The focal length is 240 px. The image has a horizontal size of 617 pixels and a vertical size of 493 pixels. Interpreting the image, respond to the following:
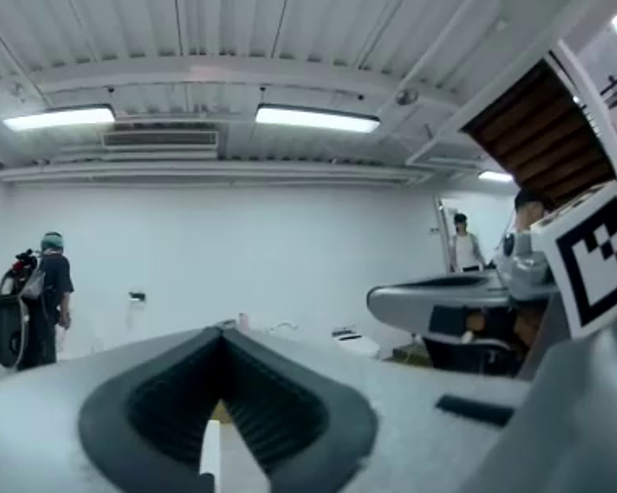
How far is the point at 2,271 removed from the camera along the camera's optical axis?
154.8 centimetres

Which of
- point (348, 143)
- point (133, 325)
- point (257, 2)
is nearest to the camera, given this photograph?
point (257, 2)

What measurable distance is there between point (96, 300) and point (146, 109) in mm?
2218

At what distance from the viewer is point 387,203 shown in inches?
148.72

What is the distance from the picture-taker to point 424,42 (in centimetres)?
166.3

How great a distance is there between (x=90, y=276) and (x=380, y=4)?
376.3 cm

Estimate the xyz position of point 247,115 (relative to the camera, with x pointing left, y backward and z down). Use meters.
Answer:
(0.526, -2.107, -1.256)

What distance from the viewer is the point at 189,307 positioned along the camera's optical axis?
2.510 m

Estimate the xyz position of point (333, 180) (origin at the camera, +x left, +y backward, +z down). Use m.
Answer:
(-0.354, -3.279, -0.855)

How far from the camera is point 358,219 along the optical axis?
11.541 ft

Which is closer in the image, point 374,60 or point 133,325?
point 374,60

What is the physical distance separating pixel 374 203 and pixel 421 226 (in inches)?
36.01

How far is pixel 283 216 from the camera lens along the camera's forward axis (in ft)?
10.187

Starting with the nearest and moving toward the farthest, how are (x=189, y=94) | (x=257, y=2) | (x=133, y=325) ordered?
1. (x=257, y=2)
2. (x=189, y=94)
3. (x=133, y=325)

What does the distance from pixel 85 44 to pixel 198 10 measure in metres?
0.899

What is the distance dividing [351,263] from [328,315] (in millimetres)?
725

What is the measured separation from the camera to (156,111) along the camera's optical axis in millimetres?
1795

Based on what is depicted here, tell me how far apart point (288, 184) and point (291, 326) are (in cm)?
173.0

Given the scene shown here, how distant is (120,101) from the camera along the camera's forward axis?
1.523 m

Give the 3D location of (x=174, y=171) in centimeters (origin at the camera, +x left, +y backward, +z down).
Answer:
(142.7, -230.8, -81.8)

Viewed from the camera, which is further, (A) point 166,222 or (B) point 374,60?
(A) point 166,222

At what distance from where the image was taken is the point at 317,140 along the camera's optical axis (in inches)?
115.22

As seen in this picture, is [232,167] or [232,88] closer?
[232,88]
